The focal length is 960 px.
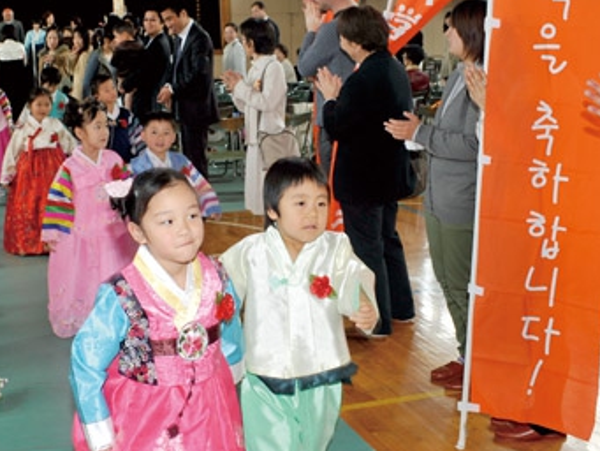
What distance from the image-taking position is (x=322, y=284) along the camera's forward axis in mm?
2722

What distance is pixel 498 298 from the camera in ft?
11.4

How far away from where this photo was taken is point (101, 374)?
2.21 meters

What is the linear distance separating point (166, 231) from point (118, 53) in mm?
5508

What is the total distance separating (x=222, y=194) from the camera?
8797 millimetres

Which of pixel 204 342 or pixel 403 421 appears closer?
pixel 204 342

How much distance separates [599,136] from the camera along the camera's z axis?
10.4 ft

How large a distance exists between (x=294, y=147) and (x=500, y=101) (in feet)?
10.1

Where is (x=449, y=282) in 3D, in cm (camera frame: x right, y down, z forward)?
(61, 23, 401)

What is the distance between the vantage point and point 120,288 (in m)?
2.28

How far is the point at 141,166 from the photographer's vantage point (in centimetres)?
432

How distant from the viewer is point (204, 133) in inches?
298

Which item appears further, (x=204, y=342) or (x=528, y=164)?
(x=528, y=164)

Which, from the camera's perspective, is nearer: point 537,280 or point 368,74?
point 537,280

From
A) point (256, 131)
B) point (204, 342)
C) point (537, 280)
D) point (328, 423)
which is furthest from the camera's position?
point (256, 131)

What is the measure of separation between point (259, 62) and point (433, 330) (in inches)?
85.9

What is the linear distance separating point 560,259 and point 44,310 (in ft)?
9.94

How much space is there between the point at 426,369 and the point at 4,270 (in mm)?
3074

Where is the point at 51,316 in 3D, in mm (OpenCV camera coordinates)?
(-1261, 462, 4806)

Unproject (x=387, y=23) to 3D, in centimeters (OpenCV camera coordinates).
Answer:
(42, -97, 466)

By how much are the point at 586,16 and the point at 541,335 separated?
1.08m

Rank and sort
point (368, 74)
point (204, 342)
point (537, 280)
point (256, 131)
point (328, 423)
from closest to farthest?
point (204, 342), point (328, 423), point (537, 280), point (368, 74), point (256, 131)

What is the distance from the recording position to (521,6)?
3.23m
